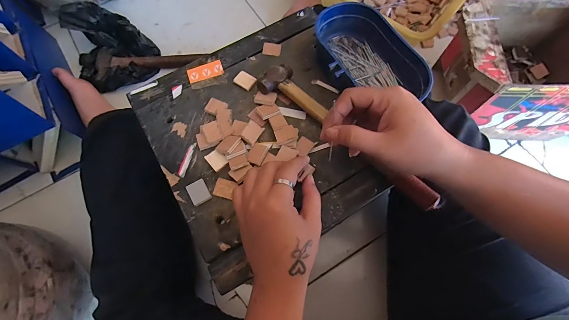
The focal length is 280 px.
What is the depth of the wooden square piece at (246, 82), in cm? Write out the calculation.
Opposite edges: (236, 75), (253, 85)
Actual size ≈ 2.5 cm
Apparent size = sqrt((253 - 236)^2 + (85 - 75)^2) = 20 px
Distance from the camera = focal length * actual size / apparent size = 280 * 2.5 / 20 = 35.0 cm
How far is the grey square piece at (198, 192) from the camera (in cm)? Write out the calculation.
Opposite edges: (193, 182), (203, 203)
Actual size ≈ 2.5 cm
Apparent size = sqrt((203 - 193)^2 + (203 - 182)^2) = 23 px
Distance from the camera = focal length * actual size / apparent size = 280 * 2.5 / 23 = 30.4 cm
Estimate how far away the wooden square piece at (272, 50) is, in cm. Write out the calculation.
Opposite edges: (262, 48), (281, 50)
Actual size ≈ 2.5 cm
Apparent size = sqrt((281 - 262)^2 + (50 - 48)^2) = 19 px
Distance from the camera = focal length * actual size / apparent size = 280 * 2.5 / 19 = 36.8 cm
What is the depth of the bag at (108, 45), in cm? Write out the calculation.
Opposite edges: (83, 1), (116, 90)
Actual size ≈ 20.2 cm
Apparent size = sqrt((116 - 83)^2 + (90 - 1)^2) = 95 px
Distance from the camera = focal length * actual size / apparent size = 280 * 20.2 / 95 = 59.5 cm
